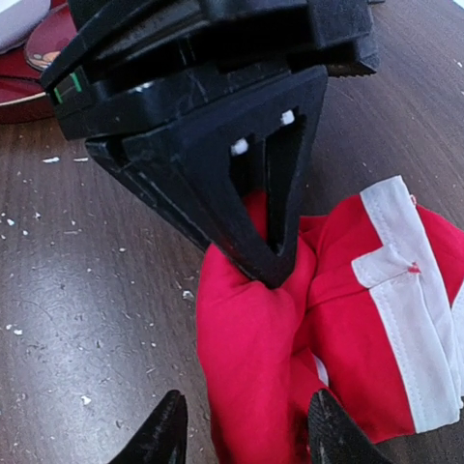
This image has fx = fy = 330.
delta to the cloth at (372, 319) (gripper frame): 4.9 cm to the right, 0.8 cm up and 3.2 cm forward
